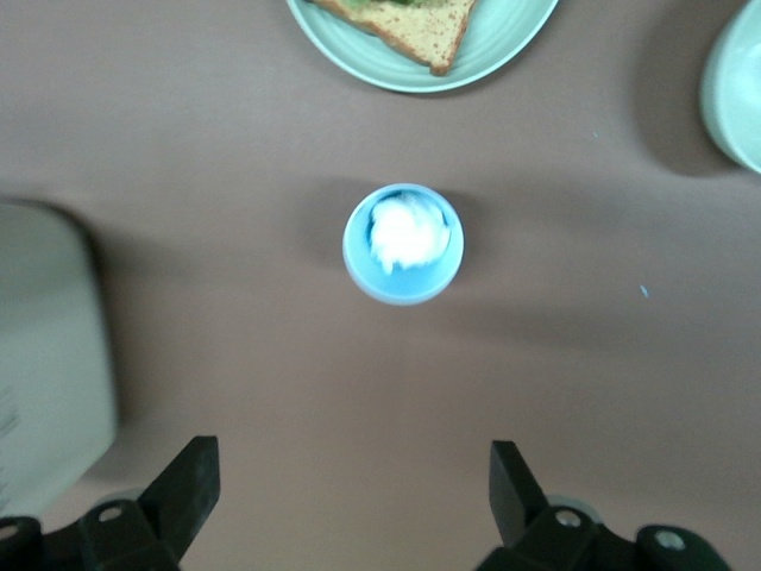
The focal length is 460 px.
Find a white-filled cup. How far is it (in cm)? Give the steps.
Location: (402, 243)
Edges: (403, 183), (403, 305)
Apparent size = 305 - 183 = 122 px
Real size ~ 8.6 cm
Depth = focal length * real size / apparent size = 460 * 8.6 / 122 = 32.4 cm
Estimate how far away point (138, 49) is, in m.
0.350
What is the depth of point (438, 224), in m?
0.331
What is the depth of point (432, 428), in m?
0.429
